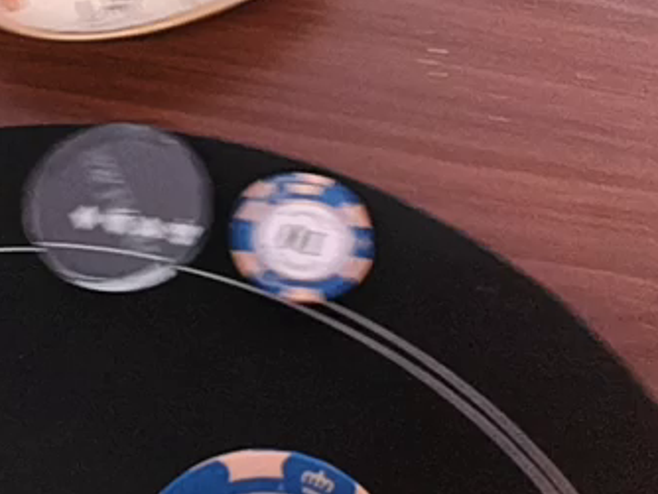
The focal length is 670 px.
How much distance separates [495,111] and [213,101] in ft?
0.369

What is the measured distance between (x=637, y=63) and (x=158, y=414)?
0.259 meters

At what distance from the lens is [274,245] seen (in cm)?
20.4

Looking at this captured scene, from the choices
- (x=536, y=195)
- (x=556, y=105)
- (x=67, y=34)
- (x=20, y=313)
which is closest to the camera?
(x=20, y=313)

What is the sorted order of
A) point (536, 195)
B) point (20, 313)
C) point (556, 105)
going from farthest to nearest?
point (556, 105), point (536, 195), point (20, 313)

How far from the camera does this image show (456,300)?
0.218 m

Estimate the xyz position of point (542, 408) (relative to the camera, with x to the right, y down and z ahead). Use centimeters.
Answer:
(6.9, 5.2, 20.5)

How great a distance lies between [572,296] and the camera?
8.96 inches

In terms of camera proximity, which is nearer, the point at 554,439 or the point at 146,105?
the point at 554,439

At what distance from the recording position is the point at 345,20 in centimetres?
27.5

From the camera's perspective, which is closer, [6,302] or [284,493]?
[284,493]

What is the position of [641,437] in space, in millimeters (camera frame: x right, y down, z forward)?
(106, 65, 204)

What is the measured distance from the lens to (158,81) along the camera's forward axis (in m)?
0.248

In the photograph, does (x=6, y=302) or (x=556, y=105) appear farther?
(x=556, y=105)

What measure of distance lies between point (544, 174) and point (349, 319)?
10.1 cm

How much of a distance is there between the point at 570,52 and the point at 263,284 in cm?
18.6

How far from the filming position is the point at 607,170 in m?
0.256

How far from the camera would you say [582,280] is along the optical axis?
0.758ft

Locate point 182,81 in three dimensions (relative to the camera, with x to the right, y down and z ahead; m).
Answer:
(-0.056, -0.064, 0.249)

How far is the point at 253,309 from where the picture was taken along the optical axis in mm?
208

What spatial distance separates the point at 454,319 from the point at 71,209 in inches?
5.11

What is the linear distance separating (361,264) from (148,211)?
70 millimetres

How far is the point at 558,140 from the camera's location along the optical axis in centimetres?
26.0
